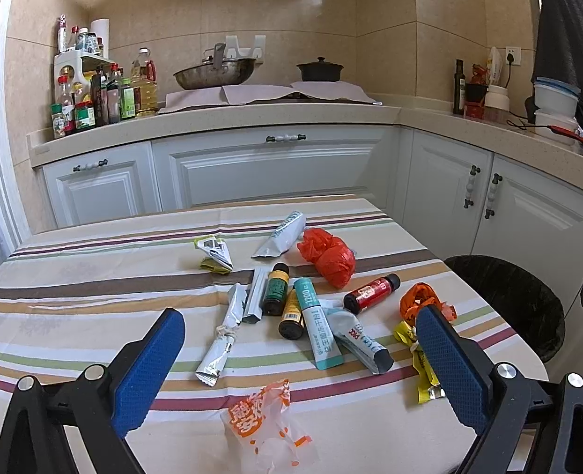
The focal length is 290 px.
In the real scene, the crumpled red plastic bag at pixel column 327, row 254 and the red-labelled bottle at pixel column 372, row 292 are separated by 6.7cm, point to point.
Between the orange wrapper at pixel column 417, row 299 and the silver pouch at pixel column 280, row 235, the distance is 20.3cm.
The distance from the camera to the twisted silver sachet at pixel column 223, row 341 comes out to 23.9cm.
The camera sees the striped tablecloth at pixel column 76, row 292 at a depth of 30.3cm.
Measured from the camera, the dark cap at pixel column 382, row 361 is 20.5cm away.
